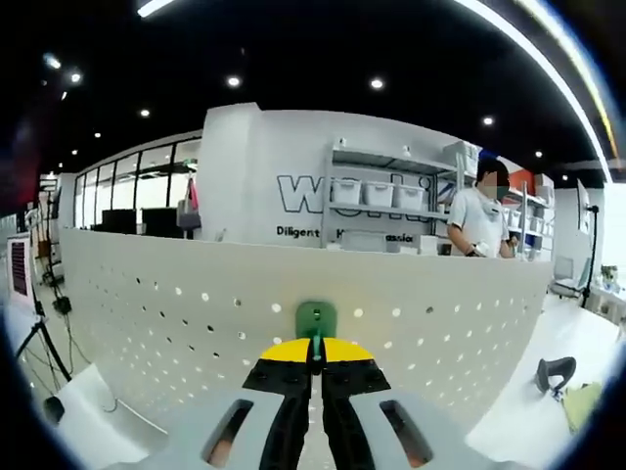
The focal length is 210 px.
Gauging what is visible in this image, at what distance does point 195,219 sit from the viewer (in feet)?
7.15

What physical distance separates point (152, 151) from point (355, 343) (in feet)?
15.10

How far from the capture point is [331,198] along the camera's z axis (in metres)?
2.02

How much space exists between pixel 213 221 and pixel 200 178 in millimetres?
592

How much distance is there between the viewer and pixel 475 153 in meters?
1.98

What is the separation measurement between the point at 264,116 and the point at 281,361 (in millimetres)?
2993

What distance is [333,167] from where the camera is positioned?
243.5cm

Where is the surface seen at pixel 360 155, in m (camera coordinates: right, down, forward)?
(0.456, -0.904, 1.988)

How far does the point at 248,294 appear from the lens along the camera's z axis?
0.404 ft

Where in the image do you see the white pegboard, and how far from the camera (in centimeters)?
(196, 304), 12.6 centimeters

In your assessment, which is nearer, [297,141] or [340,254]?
[340,254]

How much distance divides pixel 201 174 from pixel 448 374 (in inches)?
108.88

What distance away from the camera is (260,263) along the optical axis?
0.12 metres

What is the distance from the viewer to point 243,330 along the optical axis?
12.7cm

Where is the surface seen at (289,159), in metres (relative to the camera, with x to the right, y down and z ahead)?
(-0.347, -1.046, 2.449)

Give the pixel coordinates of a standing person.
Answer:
(481, 223)

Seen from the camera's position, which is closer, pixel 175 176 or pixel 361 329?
pixel 361 329

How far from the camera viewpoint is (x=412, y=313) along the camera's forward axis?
123 millimetres
